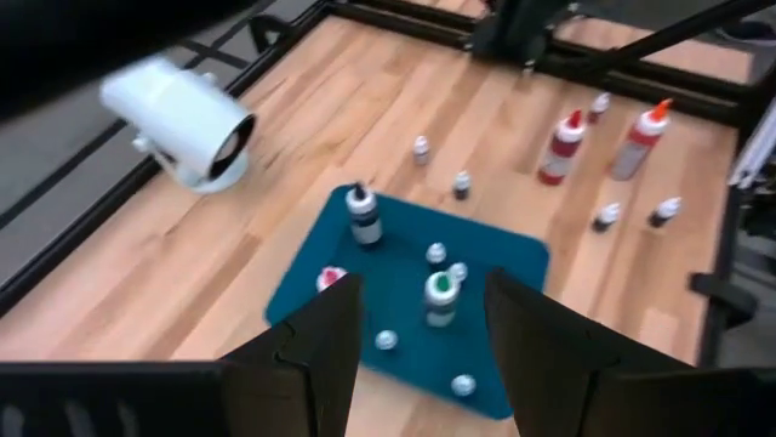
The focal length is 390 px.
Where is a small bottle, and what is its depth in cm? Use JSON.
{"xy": [648, 129], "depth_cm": 45.9}
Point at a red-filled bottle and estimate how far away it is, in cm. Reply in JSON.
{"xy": [570, 132], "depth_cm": 45.7}
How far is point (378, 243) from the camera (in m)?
0.498
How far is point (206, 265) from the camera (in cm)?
50.3
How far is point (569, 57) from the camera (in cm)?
65.0
